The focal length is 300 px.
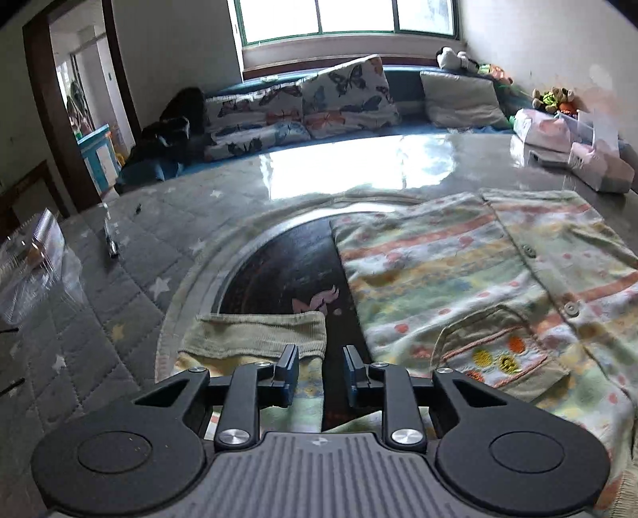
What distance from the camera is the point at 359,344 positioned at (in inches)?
7.43

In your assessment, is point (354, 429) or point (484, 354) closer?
point (354, 429)

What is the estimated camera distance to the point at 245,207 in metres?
0.34

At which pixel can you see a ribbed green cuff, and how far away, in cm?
(259, 333), 20.3 cm

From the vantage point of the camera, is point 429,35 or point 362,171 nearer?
point 362,171

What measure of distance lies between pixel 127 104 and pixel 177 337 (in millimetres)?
2195

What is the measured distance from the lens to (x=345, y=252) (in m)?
0.25

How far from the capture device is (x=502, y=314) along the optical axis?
179mm

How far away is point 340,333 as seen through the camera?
0.20m

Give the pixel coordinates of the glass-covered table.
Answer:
[327,167]

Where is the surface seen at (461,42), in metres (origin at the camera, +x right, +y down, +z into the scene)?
(1.375, -2.345, 1.977)

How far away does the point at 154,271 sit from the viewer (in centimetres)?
26.8

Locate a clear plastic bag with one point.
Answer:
(36,263)

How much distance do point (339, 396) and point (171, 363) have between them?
0.12 m

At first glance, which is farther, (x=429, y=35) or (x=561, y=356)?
(x=429, y=35)

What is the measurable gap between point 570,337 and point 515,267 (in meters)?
0.08

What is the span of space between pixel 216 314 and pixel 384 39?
9.356 ft

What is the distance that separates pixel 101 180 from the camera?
2.42m

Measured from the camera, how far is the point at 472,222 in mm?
264

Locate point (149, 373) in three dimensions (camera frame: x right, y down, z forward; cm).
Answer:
(-12.5, 6.8, 18.2)
